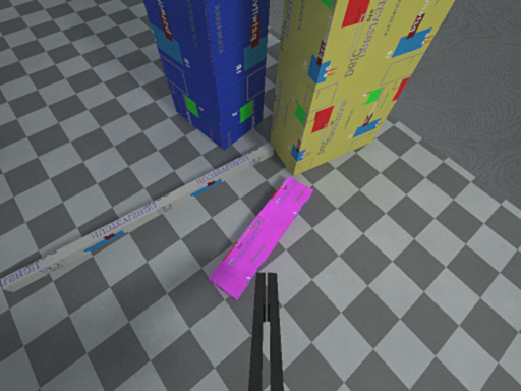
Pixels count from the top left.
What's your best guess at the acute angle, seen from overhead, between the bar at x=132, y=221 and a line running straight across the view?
34 degrees
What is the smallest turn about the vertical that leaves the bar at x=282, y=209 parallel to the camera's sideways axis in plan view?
55 degrees
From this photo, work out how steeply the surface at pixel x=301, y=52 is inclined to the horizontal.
90 degrees
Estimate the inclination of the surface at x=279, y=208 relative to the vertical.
90 degrees
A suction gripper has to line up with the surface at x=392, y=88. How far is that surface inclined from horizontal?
90 degrees
